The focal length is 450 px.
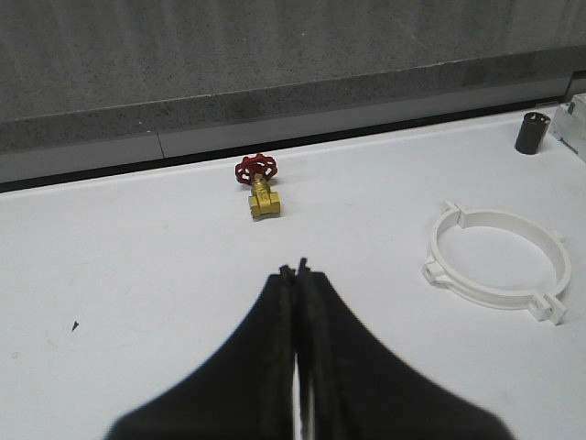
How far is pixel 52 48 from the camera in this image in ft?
1.982

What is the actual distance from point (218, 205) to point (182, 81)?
0.171 metres

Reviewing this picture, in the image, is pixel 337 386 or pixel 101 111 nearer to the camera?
pixel 337 386

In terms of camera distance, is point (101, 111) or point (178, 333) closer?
point (178, 333)

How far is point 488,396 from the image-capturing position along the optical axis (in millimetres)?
354

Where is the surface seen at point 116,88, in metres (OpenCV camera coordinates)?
(-0.222, -0.140, 0.568)

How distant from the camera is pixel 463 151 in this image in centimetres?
60.2

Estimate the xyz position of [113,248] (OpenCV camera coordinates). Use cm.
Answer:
(-19.6, 5.4, 49.2)

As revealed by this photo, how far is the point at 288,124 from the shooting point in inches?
23.91

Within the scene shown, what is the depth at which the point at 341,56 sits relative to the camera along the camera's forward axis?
62.1 cm

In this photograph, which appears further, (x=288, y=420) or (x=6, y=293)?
(x=6, y=293)

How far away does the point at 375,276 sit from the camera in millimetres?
449

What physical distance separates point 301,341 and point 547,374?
13.36 inches

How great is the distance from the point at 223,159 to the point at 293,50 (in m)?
0.186

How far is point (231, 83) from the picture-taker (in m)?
0.569

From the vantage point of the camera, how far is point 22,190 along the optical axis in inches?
22.82

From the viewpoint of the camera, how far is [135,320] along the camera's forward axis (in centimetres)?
42.1

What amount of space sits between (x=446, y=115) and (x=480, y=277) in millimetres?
295

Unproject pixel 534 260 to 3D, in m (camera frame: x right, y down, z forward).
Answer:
(0.243, 0.062, 0.457)

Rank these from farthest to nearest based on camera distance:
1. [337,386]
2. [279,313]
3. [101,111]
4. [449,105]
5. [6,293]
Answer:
1. [449,105]
2. [101,111]
3. [6,293]
4. [279,313]
5. [337,386]

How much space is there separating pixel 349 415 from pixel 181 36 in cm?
65.0

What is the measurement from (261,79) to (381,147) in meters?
0.187

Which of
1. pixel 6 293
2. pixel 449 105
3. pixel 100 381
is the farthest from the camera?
pixel 449 105
